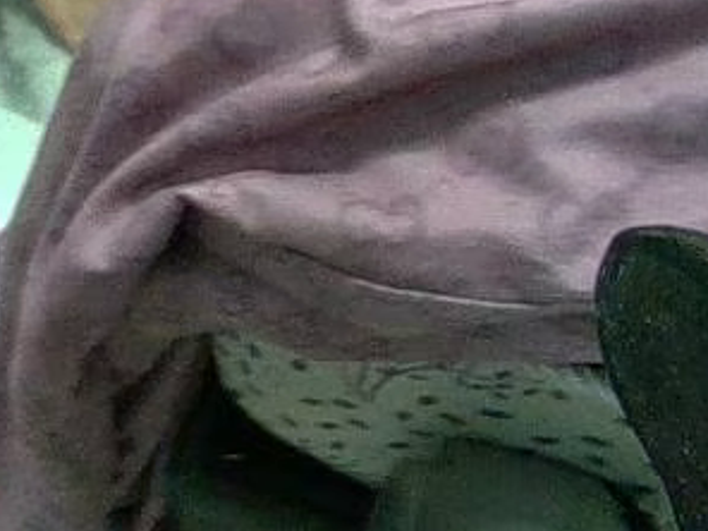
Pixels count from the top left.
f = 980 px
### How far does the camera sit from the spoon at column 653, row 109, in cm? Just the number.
not in frame

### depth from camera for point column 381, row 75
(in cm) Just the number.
16.2

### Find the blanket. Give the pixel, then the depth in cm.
column 477, row 70, 16.4 cm

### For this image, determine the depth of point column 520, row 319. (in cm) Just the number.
17.0

